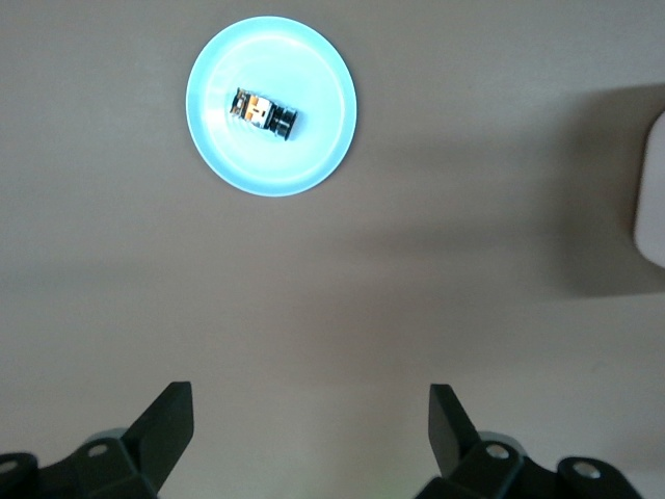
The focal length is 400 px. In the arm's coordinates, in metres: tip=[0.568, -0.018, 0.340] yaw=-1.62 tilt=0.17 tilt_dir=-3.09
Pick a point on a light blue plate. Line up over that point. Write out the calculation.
Light blue plate: pixel (275, 57)
Where the gripper would land: (322, 233)
Error right in the picture ≈ -0.044 m
Error up in the picture ≈ 0.197 m
Picture right, in the arm's axes = (cos(yaw), sin(yaw)) = (cos(-1.62), sin(-1.62)) = (-0.049, -0.999)
Picture up, in the arm's axes = (-sin(yaw), cos(yaw)) = (0.999, -0.049)
Move = error right * picture right + error up * picture up = -0.044 * (-0.049, -0.999) + 0.197 * (0.999, -0.049) = (0.199, 0.034) m
Goal = tip + move = (0.568, -0.018) + (0.199, 0.034) = (0.767, 0.016) m
Length of the move = sqrt(0.199^2 + 0.034^2) = 0.202 m
Lined up already (within 0.02 m)? 0.202 >= 0.02, so no
